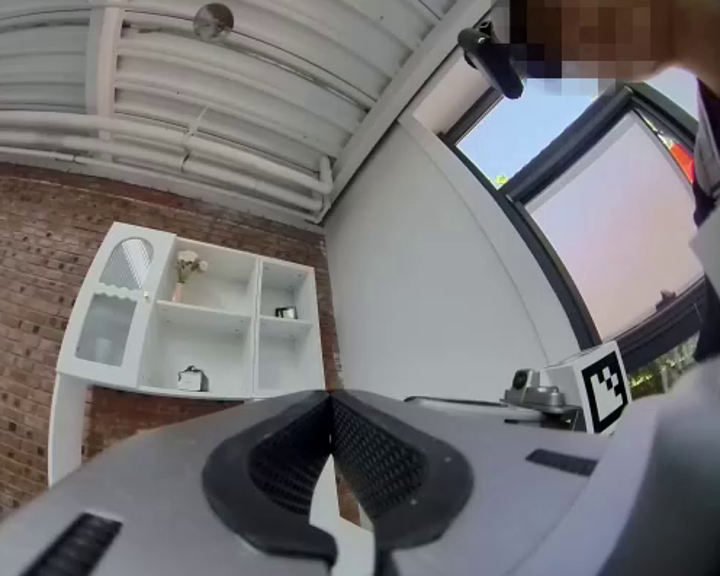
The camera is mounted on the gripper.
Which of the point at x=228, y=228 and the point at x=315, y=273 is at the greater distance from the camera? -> The point at x=315, y=273
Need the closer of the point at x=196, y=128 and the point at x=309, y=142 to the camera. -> The point at x=196, y=128
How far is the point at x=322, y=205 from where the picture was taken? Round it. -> 1.6 metres
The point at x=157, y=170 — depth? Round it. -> 1.0 metres
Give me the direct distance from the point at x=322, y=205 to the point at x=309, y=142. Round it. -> 0.5 metres
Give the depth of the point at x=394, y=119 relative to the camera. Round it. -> 1.3 metres
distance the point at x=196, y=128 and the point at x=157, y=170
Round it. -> 0.4 metres
